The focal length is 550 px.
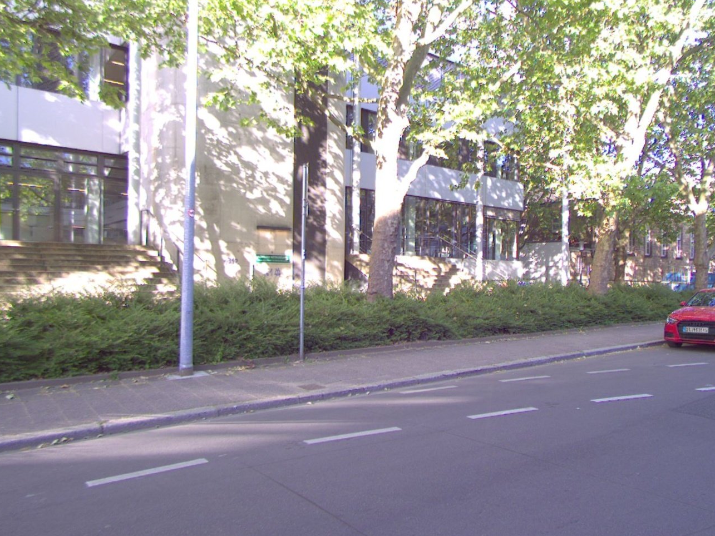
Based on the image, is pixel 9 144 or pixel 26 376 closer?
pixel 26 376

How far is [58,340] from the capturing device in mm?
7566

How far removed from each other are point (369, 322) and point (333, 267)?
30.2 ft

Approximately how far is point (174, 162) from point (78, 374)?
34.4 ft

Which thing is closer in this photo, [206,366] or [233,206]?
[206,366]

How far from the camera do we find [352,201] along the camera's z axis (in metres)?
21.5

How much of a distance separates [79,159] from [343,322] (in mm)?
16513

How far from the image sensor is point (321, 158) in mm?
19430

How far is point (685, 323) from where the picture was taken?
40.5 ft

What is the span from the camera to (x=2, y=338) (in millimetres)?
7061

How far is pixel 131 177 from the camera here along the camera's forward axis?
16.5 meters

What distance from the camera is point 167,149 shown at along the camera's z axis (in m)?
16.8

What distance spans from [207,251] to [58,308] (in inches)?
349

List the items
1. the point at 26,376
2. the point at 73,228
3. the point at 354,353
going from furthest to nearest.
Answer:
the point at 73,228 > the point at 354,353 > the point at 26,376

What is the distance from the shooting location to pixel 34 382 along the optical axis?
706 cm

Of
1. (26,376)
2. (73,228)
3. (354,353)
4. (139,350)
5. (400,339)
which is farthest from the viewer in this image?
(73,228)

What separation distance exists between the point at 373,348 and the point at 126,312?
4.30 m

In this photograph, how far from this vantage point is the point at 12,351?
711cm

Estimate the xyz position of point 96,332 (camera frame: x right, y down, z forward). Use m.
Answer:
(-3.68, 0.88, 7.93)

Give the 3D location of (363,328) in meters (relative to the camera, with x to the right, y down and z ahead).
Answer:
(0.11, 1.10, 10.43)

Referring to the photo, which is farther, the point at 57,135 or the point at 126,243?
the point at 57,135

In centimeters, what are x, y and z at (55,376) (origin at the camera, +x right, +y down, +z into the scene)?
(-391, 136, 730)

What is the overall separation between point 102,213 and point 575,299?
16.6m
